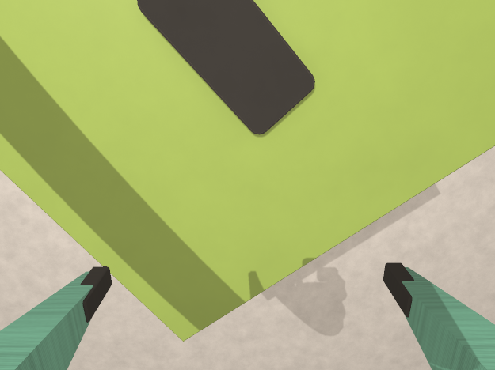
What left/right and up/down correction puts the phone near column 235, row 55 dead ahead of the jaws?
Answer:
left: 0.009m; up: 0.069m
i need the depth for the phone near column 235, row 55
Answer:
0.296m
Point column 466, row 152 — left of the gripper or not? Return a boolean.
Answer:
false
